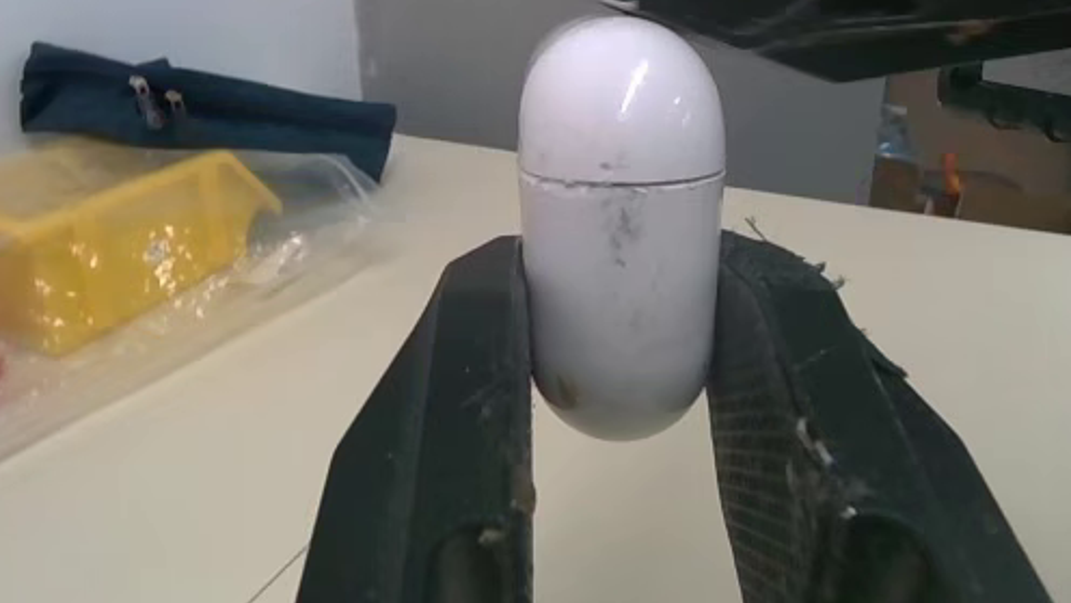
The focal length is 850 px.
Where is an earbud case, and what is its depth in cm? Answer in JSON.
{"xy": [620, 230], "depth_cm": 7.8}
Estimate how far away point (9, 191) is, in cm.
51.6
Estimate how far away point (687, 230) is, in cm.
8.0
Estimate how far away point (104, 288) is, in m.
0.434
